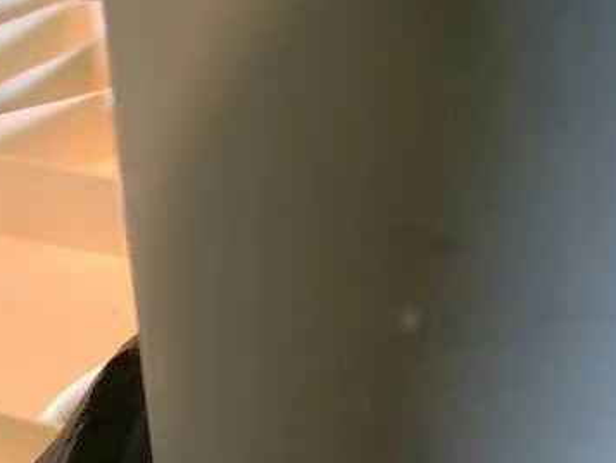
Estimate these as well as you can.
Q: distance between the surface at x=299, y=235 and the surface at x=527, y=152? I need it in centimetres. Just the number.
1.6

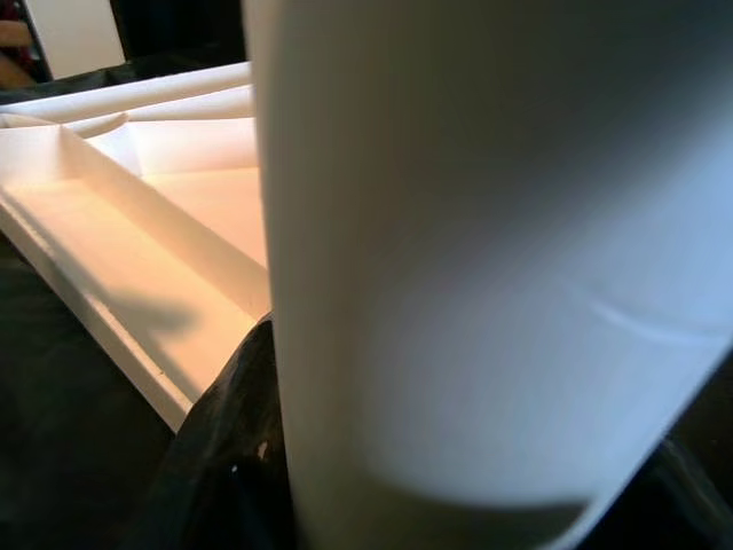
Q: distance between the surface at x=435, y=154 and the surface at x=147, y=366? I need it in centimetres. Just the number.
14.0

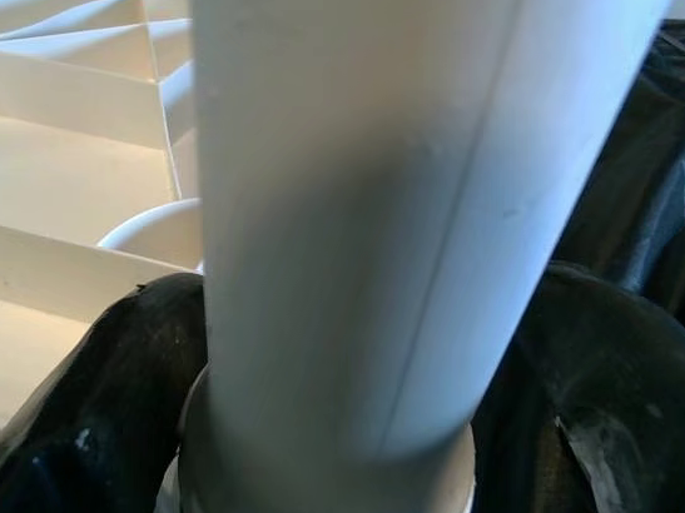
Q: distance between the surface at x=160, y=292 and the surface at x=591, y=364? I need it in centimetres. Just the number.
6.0

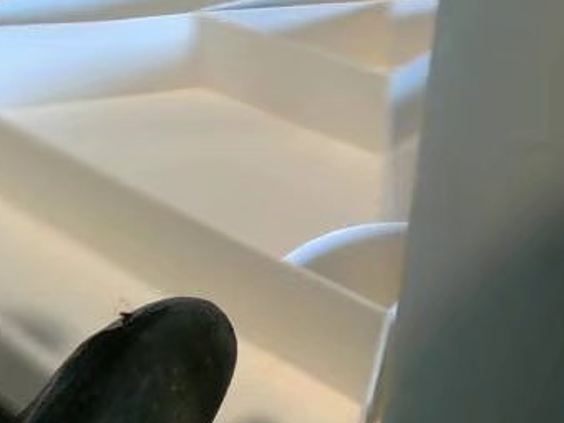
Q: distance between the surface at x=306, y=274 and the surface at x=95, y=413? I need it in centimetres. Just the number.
8.0

